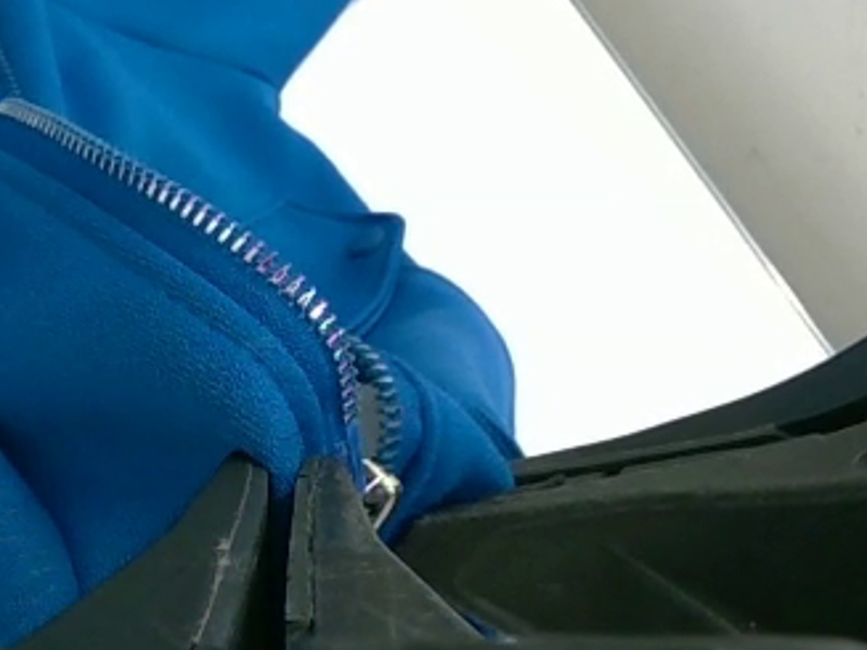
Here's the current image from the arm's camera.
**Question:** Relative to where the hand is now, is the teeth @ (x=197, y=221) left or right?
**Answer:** left

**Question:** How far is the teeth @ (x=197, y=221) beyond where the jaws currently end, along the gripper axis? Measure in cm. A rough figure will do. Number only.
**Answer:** 3

